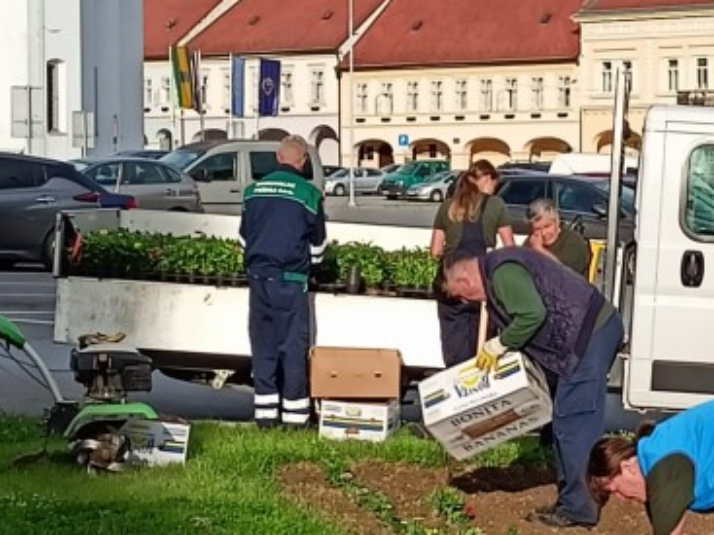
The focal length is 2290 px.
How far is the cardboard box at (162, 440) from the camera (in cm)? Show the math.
Endpoints: (126, 433), (190, 433)
Actual span ≈ 35.1 cm
Span in pixels = 190 − 126 = 64 px
Distance from the camera = focal length × actual span / span in pixels = 2290 × 35.1 / 64 = 1255.9 cm
